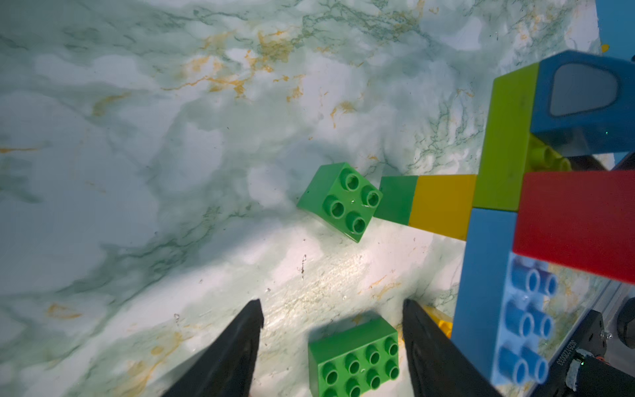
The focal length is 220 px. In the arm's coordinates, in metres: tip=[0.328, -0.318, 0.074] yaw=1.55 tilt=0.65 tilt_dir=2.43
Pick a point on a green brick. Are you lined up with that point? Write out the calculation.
Green brick: at (354, 360)
Spot straight below the gripper: (288, 268)
Gap right in the image: about 0.036 m
Gap up in the image: about -0.054 m
Image right, in the arm's axes = (cos(yaw), sin(yaw)) = (cos(1.55), sin(1.55)) = (0.021, 1.000)
Image up, in the arm's axes = (-sin(yaw), cos(yaw)) = (-1.000, 0.021)
Move = gap right * image right + gap up * image up = 0.036 * (0.021, 1.000) + (-0.054) * (-1.000, 0.021) = (0.055, 0.035) m
Goal = tip + move = (0.328, -0.318) + (0.055, 0.035) = (0.383, -0.283) m
Distance to move = sqrt(0.055^2 + 0.035^2) = 0.065 m
Lined up (within 0.02 m)? 0.065 >= 0.02, so no
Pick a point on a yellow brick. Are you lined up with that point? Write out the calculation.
Yellow brick: at (444, 193)
Spot straight below the gripper: (288, 268)
Gap right in the image: about 0.065 m
Gap up in the image: about 0.047 m
Image right, in the arm's axes = (cos(yaw), sin(yaw)) = (cos(1.55), sin(1.55)) = (0.021, 1.000)
Image up, in the arm's axes = (-sin(yaw), cos(yaw)) = (-1.000, 0.021)
Move = gap right * image right + gap up * image up = 0.065 * (0.021, 1.000) + 0.047 * (-1.000, 0.021) = (-0.046, 0.066) m
Goal = tip + move = (0.328, -0.318) + (-0.046, 0.066) = (0.282, -0.252) m
Distance to move = sqrt((-0.046)^2 + 0.066^2) = 0.080 m
Lined up (within 0.02 m)? 0.080 >= 0.02, so no
